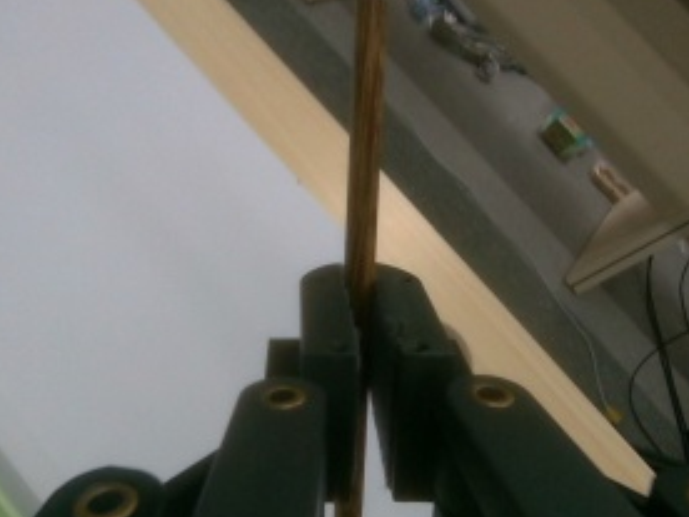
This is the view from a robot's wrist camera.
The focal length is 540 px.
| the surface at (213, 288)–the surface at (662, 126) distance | 138 centimeters |
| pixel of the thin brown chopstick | (365, 136) |
